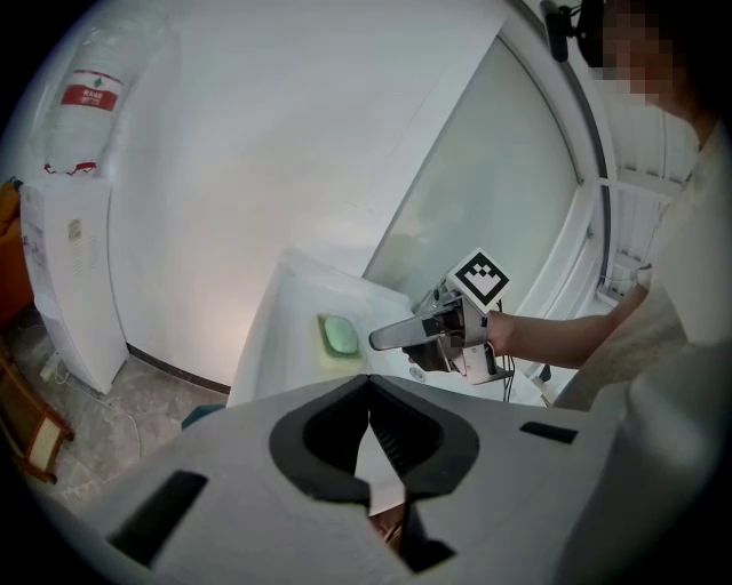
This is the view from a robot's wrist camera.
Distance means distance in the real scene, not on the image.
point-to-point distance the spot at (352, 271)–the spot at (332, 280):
76 millimetres
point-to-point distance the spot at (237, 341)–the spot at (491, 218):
1287 millimetres
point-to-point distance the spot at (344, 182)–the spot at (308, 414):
497 millimetres
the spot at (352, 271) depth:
536 millimetres
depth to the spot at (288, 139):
333 millimetres
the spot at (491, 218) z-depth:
755 millimetres
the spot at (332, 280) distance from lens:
498 millimetres
